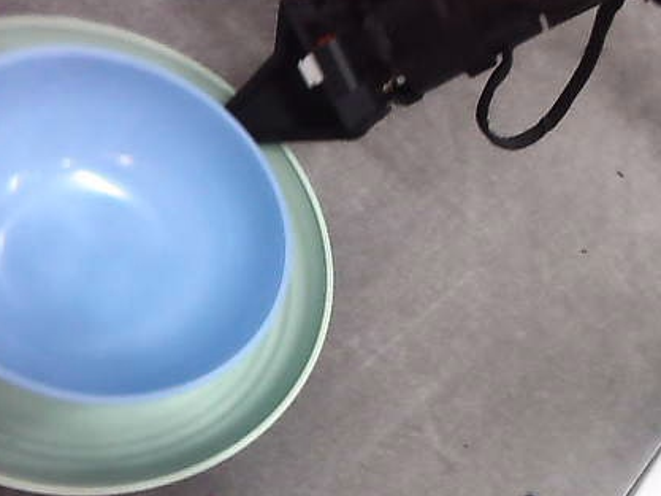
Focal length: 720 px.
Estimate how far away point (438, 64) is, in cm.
30.1
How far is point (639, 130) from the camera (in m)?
0.52
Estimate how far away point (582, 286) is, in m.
0.44
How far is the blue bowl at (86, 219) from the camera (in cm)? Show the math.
Actual size ≈ 13.0 cm
Edge pixels: (87, 49), (87, 400)
Size in the image = 400 - 49 = 351 px
Distance = focal length * actual size / size in the image = 720 * 13.0 / 351 = 26.7 cm
